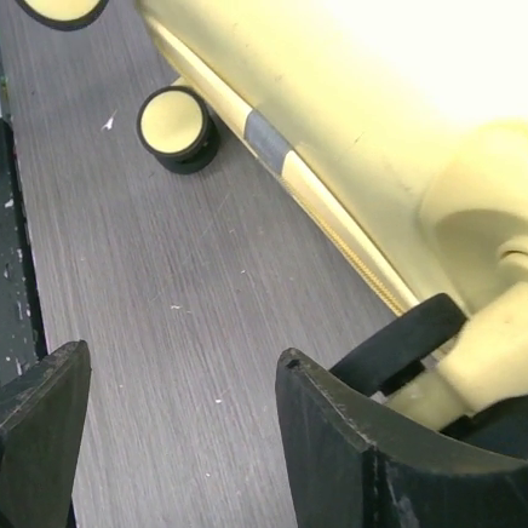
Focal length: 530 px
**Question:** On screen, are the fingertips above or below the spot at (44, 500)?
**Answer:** above

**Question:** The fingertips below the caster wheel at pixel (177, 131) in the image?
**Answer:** yes

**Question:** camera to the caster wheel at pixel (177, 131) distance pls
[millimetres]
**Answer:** 375 millimetres

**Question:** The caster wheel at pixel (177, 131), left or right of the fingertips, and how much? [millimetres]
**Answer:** 6 millimetres left

